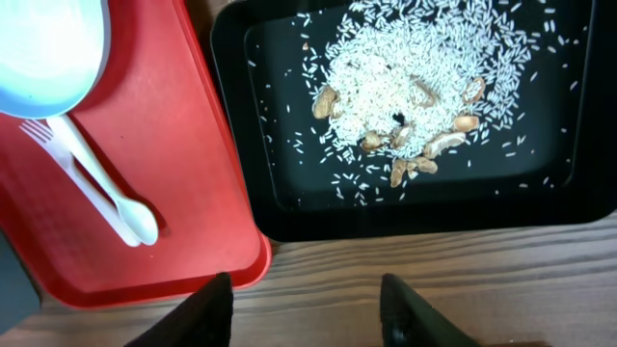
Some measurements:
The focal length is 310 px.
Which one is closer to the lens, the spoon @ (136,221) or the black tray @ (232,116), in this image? the black tray
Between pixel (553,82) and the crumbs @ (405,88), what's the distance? I get 0.105 m.
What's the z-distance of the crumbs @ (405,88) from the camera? Roughly 0.238 m.
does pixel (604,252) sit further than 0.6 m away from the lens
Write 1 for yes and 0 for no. 0
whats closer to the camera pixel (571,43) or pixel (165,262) pixel (571,43)
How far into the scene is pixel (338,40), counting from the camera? 0.237 m or so.
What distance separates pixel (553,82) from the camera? Its depth is about 0.225 m.
